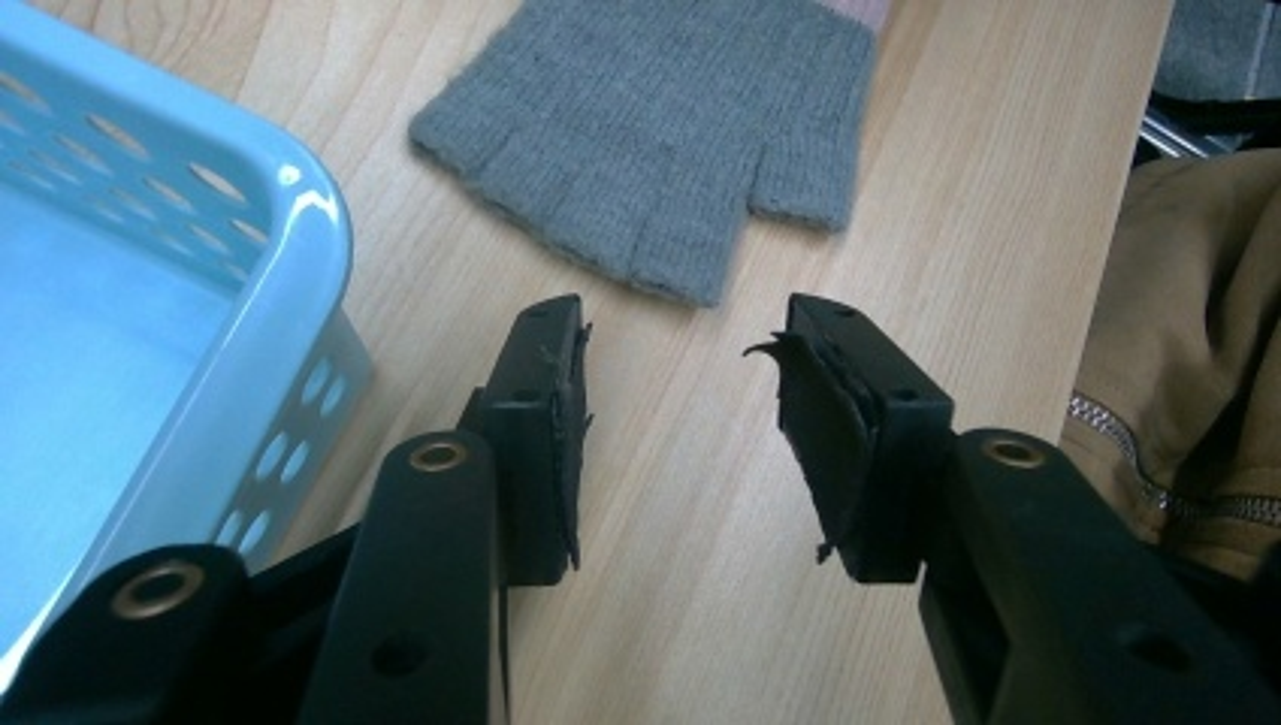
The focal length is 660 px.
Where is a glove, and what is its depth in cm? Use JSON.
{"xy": [638, 119], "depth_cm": 18.9}
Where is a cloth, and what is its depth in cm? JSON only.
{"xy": [1179, 360], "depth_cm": 20.7}
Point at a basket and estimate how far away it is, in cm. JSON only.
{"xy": [209, 357], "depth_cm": 7.5}
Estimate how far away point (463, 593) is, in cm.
5.6
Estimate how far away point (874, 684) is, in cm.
16.3
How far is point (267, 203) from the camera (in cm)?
8.5
